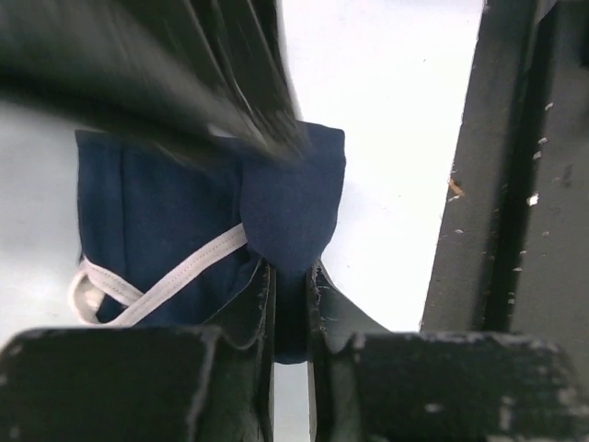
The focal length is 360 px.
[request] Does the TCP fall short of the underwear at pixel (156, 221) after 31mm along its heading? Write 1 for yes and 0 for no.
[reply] 0
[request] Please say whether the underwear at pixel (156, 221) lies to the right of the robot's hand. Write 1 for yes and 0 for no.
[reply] 0
